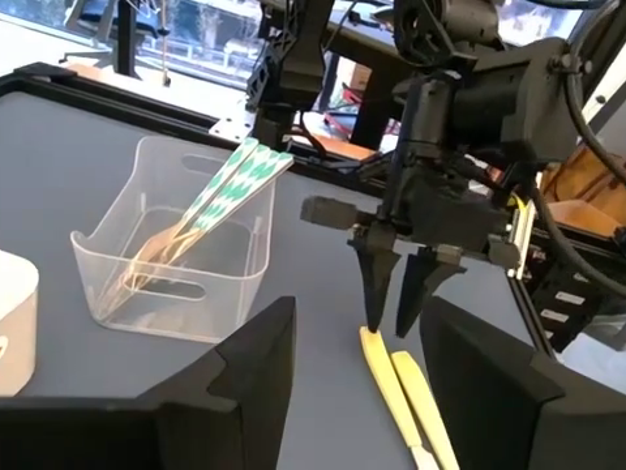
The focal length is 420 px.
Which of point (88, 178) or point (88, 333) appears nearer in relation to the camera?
point (88, 333)

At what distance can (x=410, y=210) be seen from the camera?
0.315 m

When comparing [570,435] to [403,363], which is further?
[403,363]

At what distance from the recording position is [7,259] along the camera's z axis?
256 millimetres

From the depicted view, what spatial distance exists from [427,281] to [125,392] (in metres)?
0.240

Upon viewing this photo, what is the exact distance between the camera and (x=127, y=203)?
0.397 metres

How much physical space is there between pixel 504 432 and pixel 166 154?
0.432m

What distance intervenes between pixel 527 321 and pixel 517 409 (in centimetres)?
47.4

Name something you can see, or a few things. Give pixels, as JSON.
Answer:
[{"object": "clear tray", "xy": [178, 242]}]

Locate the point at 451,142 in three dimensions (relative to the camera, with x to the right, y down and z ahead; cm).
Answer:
(10.7, -7.1, 32.4)

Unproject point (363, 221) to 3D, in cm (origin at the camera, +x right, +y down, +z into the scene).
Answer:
(3.9, -1.1, 33.0)

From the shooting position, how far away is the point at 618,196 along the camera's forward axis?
1.183 m

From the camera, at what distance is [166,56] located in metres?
3.145

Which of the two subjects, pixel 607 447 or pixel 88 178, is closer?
pixel 607 447

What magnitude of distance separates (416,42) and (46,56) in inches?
132.02

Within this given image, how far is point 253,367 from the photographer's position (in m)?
0.067

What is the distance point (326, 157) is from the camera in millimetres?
640

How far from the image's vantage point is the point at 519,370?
0.067 m
